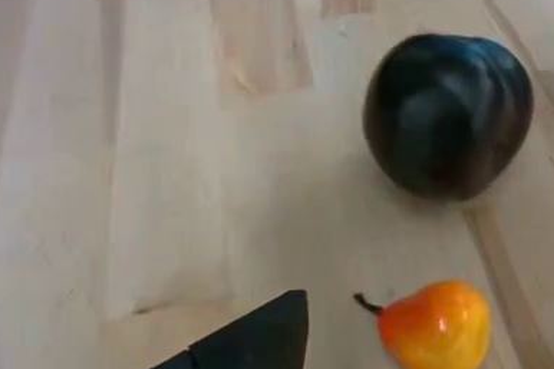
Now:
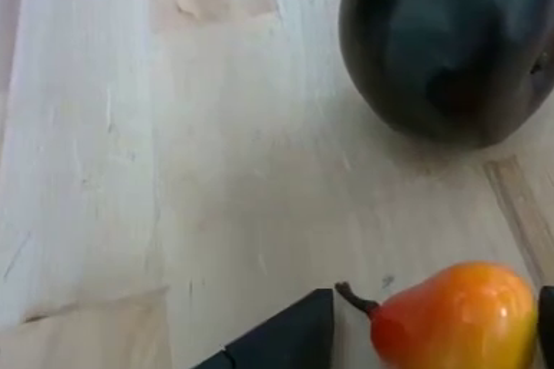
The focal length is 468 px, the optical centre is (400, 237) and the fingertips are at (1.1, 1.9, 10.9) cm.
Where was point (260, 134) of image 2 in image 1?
[298, 181]
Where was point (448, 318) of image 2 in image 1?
[429, 317]
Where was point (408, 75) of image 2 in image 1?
[408, 154]
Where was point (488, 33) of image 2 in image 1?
[461, 129]
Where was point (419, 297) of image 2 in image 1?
[410, 304]
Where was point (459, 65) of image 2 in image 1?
[443, 148]
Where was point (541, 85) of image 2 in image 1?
[501, 161]
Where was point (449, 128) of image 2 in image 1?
[436, 189]
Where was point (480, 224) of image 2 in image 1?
[458, 254]
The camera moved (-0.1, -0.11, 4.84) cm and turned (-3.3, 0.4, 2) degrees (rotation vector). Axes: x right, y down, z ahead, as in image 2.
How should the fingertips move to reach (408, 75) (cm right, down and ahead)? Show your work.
In image 1: (408, 154)
Lens distortion: small
With the camera's turn undone = (408, 154) rotated by (3.3, -0.4, -2) degrees = (401, 126)
Disparity in y = 126 - 75 = 51 px
Pixels from centre = 126 - 237 = -111 px
Depth = (focal length * move down - pixels from centre * move ahead) / disparity = (468 * (-0.11) - (-111) * 4.84) / 51 = (-51.48 - (-537.24)) / 51 = 485.76 / 51 = 9.5 cm
Right of the camera = (x - centre x) * depth / focal length = (408 - 400) * 9.5 / 468 = 0.2 cm
Down from the camera = (y - centre y) * depth / focal length = (75 - 237) * 9.5 / 468 = -3.3 cm
From the fingertips = (right, down, depth) - fingertips = (0.2, -3.3, 9.5) - (1.1, 1.9, 10.9) = (-0.9, -5.2, -1.4) cm
Between the fingers? no
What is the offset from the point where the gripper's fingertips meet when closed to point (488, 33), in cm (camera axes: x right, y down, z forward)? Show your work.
In image 1: (461, 129)
Lens distortion: small
With the camera's turn undone = (461, 129) rotated by (3.3, -0.4, -2) degrees = (454, 98)
Disparity in y = 98 - 33 = 65 px
Pixels from centre = 98 - 237 = -139 px
Depth = (focal length * move down - pixels from centre * move ahead) / disparity = (468 * (-0.11) - (-139) * 4.84) / 65 = (-51.48 - (-672.76)) / 65 = 621.28 / 65 = 9.6 cm
Right of the camera = (x - centre x) * depth / focal length = (488 - 400) * 9.6 / 468 = 1.8 cm
Down from the camera = (y - centre y) * depth / focal length = (33 - 237) * 9.6 / 468 = -4.2 cm
From the fingertips = (right, down, depth) - fingertips = (1.8, -4.2, 9.6) - (1.1, 1.9, 10.9) = (0.7, -6.1, -1.3) cm
Between the fingers? no
